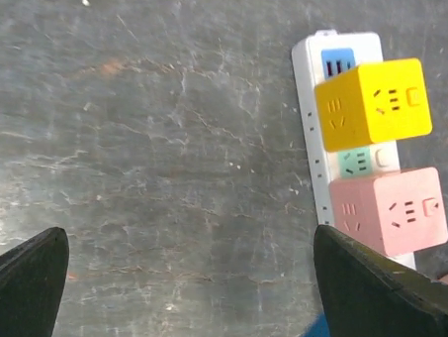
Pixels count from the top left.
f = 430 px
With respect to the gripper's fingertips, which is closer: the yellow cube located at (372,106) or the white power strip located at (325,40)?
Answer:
yellow cube
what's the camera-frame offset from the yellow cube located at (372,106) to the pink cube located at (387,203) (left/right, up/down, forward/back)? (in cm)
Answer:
right: 1.0; down: 7.1; back: 0.1
